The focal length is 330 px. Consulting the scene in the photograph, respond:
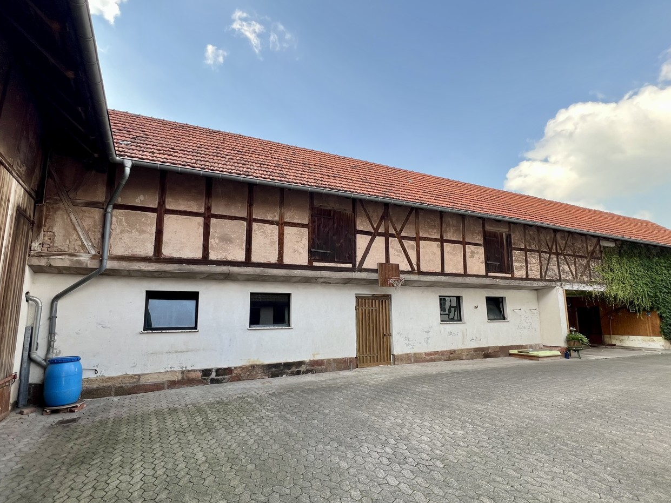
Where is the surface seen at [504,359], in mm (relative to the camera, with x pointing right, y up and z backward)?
(5543, -3550, -10672)

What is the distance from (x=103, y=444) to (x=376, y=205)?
7688 mm

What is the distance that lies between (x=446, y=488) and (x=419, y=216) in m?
8.05

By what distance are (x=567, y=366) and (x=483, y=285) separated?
325cm

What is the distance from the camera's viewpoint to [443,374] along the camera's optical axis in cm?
790

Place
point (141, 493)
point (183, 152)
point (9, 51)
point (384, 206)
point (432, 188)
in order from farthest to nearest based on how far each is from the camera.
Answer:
point (432, 188) → point (384, 206) → point (183, 152) → point (9, 51) → point (141, 493)

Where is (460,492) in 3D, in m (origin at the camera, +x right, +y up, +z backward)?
(1.03, -1.98, -2.62)

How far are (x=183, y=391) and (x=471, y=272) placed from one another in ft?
28.1

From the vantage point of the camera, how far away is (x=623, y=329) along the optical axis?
14.8m

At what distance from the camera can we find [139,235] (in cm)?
697

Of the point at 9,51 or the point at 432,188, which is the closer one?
the point at 9,51

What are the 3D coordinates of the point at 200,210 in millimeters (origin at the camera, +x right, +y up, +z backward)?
(-2957, 881, -7495)

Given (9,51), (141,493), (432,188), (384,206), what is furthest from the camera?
(432,188)

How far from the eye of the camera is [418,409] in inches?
199

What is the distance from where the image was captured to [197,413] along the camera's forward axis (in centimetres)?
517

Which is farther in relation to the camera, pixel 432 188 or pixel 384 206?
pixel 432 188

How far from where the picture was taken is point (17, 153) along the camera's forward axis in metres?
5.19

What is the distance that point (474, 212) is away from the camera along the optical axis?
998 centimetres

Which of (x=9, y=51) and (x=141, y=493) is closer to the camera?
(x=141, y=493)

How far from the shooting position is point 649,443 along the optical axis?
3.63 metres

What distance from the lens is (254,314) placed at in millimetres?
8088

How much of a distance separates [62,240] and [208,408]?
4324 millimetres

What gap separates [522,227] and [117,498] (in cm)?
1276
